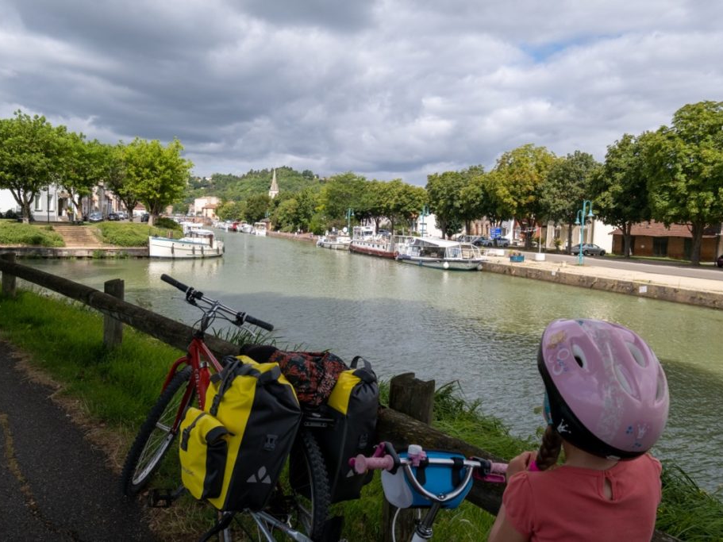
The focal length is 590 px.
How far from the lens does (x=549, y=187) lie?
50698mm

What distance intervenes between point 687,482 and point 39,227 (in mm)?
41718

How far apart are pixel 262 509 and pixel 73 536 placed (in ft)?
4.22

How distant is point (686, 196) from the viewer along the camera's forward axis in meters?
36.0

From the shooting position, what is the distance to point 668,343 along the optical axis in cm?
1697

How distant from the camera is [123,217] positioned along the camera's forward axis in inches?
2929

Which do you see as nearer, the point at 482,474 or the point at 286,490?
the point at 482,474

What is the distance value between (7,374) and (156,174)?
51.7 metres

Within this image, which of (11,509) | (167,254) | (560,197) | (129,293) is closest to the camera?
(11,509)

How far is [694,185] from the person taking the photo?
35.7 metres

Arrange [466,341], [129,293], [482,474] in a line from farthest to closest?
[129,293] > [466,341] > [482,474]

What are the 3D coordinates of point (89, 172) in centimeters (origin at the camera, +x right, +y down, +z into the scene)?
(-2299, -832, 5035)

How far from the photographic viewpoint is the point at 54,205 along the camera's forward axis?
65.4 meters

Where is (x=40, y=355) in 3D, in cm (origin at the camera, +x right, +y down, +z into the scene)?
(-327, 87, 608)

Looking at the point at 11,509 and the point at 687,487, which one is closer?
the point at 11,509

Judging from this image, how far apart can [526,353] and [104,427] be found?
11.7 m

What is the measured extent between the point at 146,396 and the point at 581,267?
1355 inches

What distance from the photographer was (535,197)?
2100 inches

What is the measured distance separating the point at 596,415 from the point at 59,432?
12.8ft

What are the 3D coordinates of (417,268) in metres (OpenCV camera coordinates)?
(4.23, -0.18, 44.00)

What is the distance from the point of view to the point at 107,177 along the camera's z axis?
5451cm

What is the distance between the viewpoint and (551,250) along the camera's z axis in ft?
204

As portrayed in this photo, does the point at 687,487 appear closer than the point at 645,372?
No
